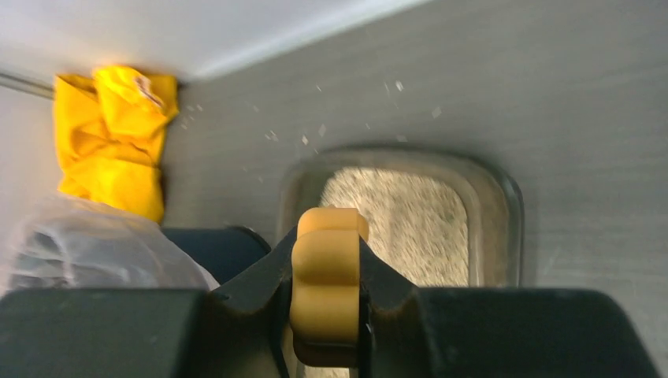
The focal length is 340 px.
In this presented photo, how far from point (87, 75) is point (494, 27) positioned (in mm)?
774

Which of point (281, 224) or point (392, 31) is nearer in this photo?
point (281, 224)

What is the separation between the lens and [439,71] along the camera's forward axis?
402mm

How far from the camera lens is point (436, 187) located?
37.1 centimetres

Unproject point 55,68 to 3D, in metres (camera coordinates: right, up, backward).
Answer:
(-0.556, 0.254, -0.682)

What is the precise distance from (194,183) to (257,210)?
187 millimetres

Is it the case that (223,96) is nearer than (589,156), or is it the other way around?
(589,156)

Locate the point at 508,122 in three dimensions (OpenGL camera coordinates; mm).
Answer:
(186, 74, -353)

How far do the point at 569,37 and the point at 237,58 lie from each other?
50.5 centimetres

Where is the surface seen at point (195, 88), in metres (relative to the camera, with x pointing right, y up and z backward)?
(-0.273, 0.213, -0.690)

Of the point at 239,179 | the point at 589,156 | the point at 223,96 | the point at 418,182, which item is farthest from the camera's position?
the point at 223,96

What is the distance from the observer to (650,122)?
0.290 metres

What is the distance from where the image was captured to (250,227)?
55.4 centimetres

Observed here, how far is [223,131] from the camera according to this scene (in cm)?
62.3

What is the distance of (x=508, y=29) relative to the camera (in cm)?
36.3

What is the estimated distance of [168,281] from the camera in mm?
352

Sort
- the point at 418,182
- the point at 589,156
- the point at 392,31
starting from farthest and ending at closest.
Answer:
the point at 392,31
the point at 418,182
the point at 589,156

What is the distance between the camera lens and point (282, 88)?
54.7cm

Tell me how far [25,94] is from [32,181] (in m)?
0.193

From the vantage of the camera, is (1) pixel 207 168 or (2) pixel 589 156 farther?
(1) pixel 207 168

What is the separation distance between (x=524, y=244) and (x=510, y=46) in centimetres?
20.9

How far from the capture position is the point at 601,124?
1.012ft

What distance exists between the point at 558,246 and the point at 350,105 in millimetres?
294
